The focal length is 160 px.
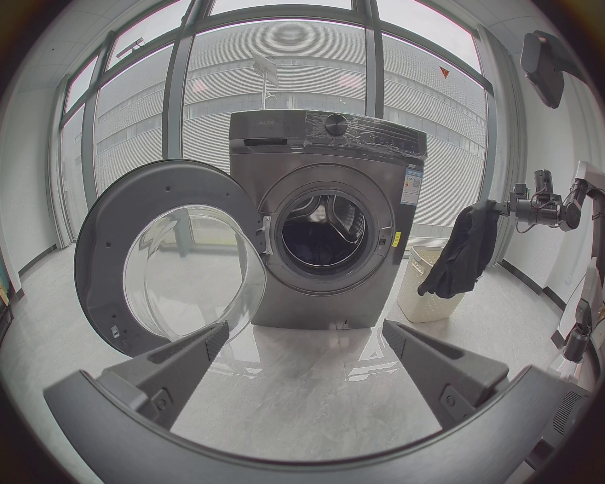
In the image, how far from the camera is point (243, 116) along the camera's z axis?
36.4 cm

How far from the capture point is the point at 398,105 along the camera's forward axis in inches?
34.68

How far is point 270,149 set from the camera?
1.324ft

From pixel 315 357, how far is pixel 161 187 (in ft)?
2.392

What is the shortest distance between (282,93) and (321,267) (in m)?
1.161

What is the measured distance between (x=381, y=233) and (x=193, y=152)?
4.573ft

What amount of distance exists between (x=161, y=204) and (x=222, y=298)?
0.265m

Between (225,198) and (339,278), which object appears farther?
(339,278)

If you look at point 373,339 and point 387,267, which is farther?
point 373,339

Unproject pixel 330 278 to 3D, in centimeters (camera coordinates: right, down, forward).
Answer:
(10.0, 13.2, 57.7)

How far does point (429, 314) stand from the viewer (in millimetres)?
681

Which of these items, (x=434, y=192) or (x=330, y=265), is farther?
(x=434, y=192)

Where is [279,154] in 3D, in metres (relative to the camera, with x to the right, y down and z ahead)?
(-0.063, -0.234, 0.408)

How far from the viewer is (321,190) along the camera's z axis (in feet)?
1.478

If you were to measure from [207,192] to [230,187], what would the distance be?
2.23 inches

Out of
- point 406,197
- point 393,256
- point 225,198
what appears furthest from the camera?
point 393,256

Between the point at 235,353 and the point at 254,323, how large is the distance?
6.19 inches

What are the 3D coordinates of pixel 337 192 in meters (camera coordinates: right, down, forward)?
(0.100, -0.140, 0.450)

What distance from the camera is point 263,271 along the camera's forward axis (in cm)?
36.4

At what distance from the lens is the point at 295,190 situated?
45.8cm

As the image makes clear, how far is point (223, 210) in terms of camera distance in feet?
1.087

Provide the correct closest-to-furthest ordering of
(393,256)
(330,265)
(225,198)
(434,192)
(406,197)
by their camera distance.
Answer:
(225,198), (406,197), (393,256), (330,265), (434,192)

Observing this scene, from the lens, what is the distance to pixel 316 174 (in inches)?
17.20
